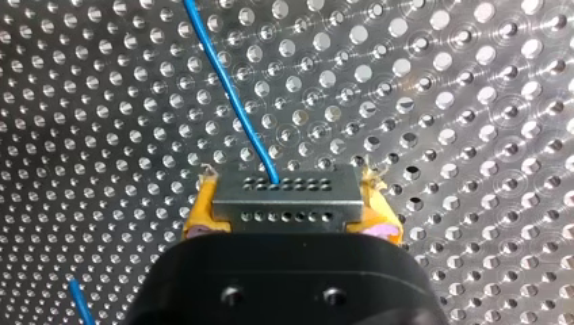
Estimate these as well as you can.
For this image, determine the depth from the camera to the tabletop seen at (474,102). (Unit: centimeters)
21.0 cm
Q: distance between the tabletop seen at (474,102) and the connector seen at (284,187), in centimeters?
14.0 cm
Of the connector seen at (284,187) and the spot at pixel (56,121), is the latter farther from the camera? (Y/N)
Y
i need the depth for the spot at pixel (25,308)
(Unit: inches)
16.1 in
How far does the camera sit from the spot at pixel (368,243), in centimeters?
8.6 cm
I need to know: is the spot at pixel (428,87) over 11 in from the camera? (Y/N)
N
